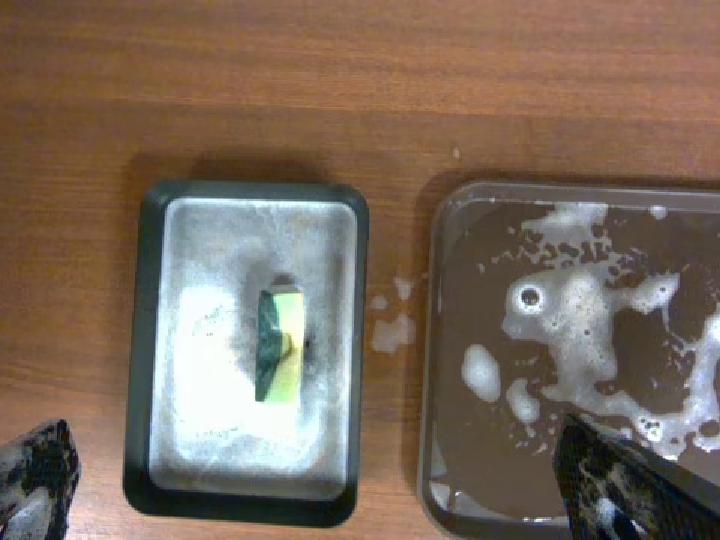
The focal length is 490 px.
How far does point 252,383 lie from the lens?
414 mm

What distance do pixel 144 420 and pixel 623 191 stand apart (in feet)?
1.51

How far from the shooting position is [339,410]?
0.42 metres

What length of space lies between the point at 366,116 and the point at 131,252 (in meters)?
0.25

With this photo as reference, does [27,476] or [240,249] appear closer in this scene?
[27,476]

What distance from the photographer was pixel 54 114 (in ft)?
1.41

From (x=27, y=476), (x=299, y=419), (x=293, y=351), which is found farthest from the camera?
(x=299, y=419)

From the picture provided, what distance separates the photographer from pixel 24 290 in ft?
1.37

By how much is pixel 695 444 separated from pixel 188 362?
0.43 meters

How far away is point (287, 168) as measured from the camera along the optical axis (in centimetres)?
43.5

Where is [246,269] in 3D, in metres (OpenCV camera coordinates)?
(-0.100, -0.001, 0.421)

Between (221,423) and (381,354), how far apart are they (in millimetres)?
151

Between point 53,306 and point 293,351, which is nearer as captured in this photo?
point 293,351

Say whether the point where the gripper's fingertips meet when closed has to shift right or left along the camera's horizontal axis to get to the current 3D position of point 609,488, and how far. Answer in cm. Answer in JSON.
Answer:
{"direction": "right", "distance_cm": 5.0}

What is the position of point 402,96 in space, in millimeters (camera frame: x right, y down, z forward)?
(37, -156, 443)

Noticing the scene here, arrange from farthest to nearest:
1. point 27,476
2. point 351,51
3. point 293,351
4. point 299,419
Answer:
point 351,51
point 299,419
point 293,351
point 27,476

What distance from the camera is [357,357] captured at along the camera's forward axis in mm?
416

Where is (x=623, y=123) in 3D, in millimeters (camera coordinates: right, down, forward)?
(232, -130, 449)

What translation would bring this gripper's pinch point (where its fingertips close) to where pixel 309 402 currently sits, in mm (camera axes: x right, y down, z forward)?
(-35, 80, 321)

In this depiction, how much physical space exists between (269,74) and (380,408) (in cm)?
31.6

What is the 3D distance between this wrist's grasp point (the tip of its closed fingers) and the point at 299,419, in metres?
0.34

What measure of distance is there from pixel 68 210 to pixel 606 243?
480mm

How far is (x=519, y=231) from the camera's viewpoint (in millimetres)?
435

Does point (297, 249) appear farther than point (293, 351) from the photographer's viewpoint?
Yes

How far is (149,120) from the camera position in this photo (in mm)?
433

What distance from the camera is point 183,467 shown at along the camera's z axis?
40.7cm

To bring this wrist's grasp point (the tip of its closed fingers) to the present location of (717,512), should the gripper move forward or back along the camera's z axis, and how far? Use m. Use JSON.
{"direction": "back", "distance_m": 0.030}
